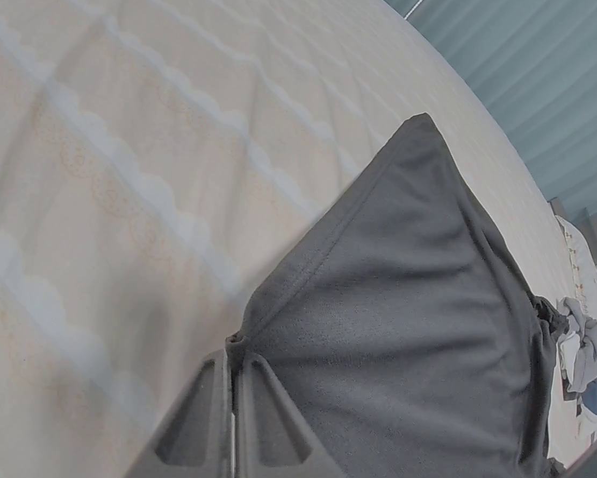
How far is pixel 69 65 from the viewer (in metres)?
0.115

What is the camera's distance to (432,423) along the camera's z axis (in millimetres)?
162

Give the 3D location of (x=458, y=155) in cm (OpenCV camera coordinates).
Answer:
(26.9, -12.8, 43.0)

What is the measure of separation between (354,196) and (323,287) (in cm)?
8.0

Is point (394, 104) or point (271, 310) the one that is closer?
point (271, 310)

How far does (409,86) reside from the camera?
43.6 cm

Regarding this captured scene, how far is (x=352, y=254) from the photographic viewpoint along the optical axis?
0.170 m

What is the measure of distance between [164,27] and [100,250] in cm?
19.6

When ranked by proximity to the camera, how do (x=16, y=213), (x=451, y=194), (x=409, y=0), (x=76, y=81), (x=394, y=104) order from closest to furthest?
(x=16, y=213) < (x=76, y=81) < (x=451, y=194) < (x=394, y=104) < (x=409, y=0)

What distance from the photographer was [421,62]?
24.05 inches

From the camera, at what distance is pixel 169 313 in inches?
4.48

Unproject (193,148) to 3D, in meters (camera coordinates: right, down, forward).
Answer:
(-0.060, -0.054, 0.150)

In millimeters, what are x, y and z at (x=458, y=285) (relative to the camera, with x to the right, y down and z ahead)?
(140, 41, 234)

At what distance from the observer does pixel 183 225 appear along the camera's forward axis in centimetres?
13.1

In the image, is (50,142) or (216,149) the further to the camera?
(216,149)

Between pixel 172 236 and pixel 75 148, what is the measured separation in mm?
70

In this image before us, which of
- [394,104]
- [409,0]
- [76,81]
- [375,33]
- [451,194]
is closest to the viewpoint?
[76,81]

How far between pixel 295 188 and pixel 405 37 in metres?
0.803

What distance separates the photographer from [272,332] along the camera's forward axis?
12.7cm

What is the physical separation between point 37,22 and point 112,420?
0.258 m

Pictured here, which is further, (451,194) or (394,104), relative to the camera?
(394,104)

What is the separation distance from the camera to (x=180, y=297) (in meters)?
0.119
